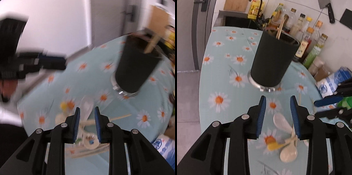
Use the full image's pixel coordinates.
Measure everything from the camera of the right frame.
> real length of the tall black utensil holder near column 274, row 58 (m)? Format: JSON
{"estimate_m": 0.190}
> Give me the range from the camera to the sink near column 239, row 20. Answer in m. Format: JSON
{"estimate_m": 0.917}
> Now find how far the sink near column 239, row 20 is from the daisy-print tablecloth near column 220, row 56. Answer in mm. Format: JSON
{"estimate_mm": 804}
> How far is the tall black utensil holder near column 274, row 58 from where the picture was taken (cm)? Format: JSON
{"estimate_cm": 24.1}
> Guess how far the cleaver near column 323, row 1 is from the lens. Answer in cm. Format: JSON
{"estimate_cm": 41.5}
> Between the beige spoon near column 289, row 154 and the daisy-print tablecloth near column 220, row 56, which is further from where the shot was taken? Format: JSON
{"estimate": "daisy-print tablecloth"}
